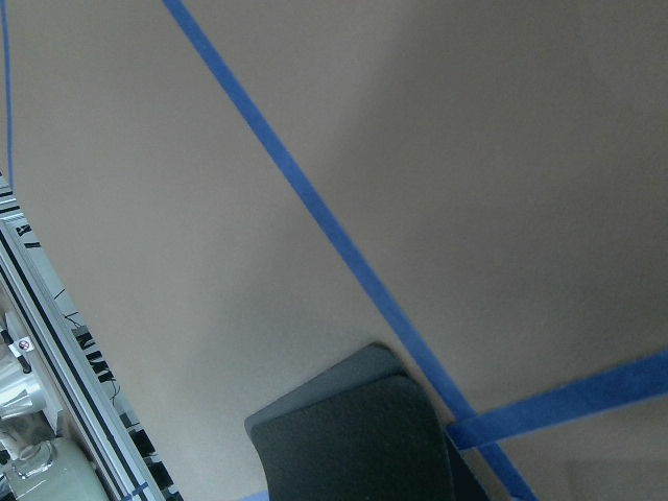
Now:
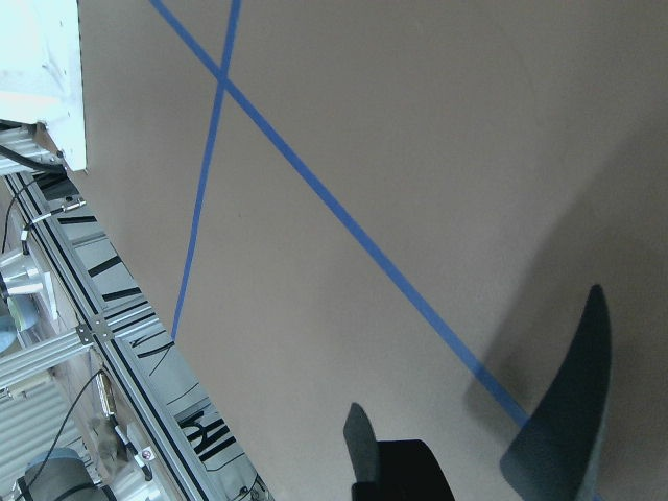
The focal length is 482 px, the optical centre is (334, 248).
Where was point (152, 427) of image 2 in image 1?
[33, 319]
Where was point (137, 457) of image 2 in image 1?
[12, 346]
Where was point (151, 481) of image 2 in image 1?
[30, 374]
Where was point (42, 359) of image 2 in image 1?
out of view
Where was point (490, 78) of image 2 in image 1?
out of view
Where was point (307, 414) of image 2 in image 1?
[128, 262]
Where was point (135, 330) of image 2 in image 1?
[23, 215]
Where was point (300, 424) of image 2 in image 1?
[123, 276]
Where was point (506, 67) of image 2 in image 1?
out of view
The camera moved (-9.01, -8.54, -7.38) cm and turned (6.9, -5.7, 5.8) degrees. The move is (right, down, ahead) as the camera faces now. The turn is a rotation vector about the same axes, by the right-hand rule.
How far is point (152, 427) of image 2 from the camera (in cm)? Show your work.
Match in image 1: (33, 319)
Lens distortion: small
Without the rotation = (33, 319) rotated by (-6.9, 5.7, -5.8) degrees = (100, 401)
Shift in x = 100 - 152 = -52 px
Pixels from centre = 100 - 334 = -234 px
Depth = (focal length * move right - pixels from centre * move ahead) / shift = (482 * (-9.01) - (-234) * (-7.38)) / (-52) = (-4342.82 - 1726.92) / (-52) = -6069.74 / (-52) = 116.7 cm
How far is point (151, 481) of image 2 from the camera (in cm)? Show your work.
Match in image 1: (30, 374)
Lens distortion: small
Without the rotation = (30, 374) rotated by (-6.9, 5.7, -5.8) degrees = (99, 457)
Shift in x = 99 - 151 = -52 px
Pixels from centre = 99 - 334 = -235 px
Depth = (focal length * move right - pixels from centre * move ahead) / shift = (482 * (-9.01) - (-235) * (-7.38)) / (-52) = (-4342.82 - 1734.3) / (-52) = -6077.12 / (-52) = 116.9 cm
